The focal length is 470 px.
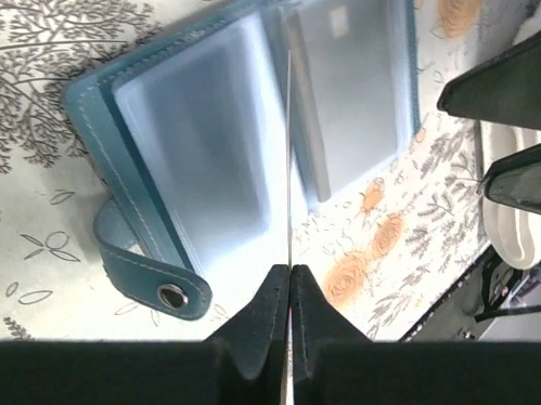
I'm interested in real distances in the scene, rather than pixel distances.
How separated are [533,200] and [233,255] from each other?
0.393 feet

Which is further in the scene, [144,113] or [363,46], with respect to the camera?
[363,46]

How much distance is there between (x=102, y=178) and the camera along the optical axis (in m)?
0.158

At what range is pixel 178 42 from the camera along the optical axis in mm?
149

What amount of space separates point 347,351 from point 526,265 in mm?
382

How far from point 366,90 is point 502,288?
339mm

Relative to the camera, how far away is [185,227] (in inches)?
6.86

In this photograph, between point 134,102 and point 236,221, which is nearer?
point 134,102

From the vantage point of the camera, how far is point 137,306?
0.187 meters

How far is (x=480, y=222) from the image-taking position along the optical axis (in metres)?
0.375

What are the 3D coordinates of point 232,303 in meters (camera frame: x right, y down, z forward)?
(-0.017, 0.048, 0.220)

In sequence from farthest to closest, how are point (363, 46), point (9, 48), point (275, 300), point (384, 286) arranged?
point (384, 286) > point (363, 46) > point (9, 48) > point (275, 300)

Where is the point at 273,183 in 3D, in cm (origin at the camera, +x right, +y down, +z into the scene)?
(0.2, -0.8, 20.3)

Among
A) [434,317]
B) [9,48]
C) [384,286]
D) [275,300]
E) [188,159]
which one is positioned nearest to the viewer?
[275,300]

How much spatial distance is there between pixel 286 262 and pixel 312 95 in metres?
0.089

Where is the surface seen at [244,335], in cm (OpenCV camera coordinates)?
(-0.5, 2.5, 8.6)

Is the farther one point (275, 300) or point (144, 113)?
point (144, 113)

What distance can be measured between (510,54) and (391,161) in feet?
0.314

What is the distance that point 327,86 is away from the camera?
18.7 cm

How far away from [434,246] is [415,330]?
8.0 cm

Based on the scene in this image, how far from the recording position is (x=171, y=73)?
14.6 cm

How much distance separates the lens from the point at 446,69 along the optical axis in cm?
26.0

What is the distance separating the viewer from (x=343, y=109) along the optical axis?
198 millimetres
